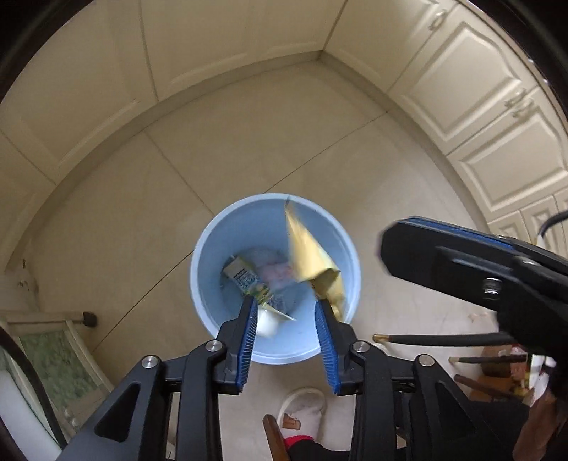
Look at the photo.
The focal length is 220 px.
Please tell me the depth of the spot at 140,237 as seen from the camera. (Unit: cm) -> 39.8 cm
From the camera's point of view, which is nearer: the spot at 372,354 or the spot at 251,160? -> the spot at 372,354
When you look at this photo, can you tell me which of the two, the spot at 361,106 or the spot at 139,178, is positioned farther away from the camera that took it? -> the spot at 361,106
